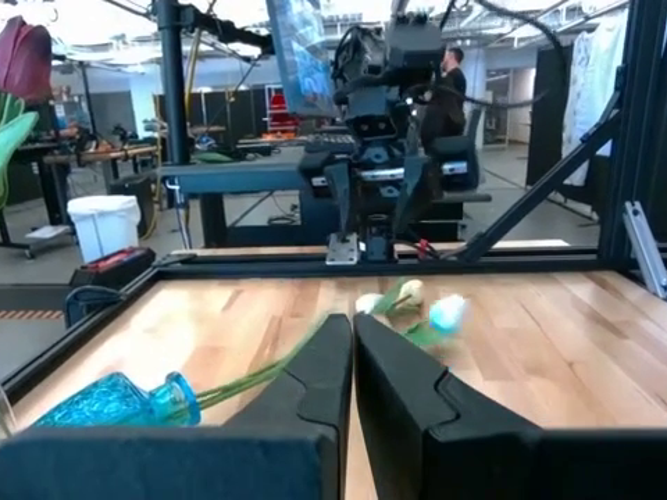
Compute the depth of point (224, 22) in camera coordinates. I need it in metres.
1.13 metres

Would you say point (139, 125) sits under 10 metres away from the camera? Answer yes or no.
yes

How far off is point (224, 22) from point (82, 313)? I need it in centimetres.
85 centimetres

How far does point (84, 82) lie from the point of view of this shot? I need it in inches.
177 inches

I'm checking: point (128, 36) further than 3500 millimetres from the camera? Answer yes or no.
yes

